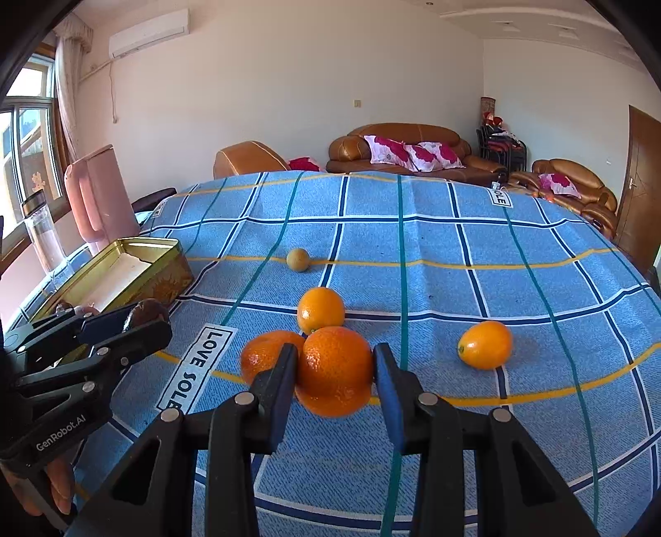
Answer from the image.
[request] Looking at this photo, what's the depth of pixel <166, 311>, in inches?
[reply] 5
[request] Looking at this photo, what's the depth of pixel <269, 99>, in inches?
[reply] 81
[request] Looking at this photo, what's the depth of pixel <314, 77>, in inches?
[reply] 82
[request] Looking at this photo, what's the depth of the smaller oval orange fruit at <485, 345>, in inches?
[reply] 6
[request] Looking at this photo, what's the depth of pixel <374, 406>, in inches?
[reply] 6
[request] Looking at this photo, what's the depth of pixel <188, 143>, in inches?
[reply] 76
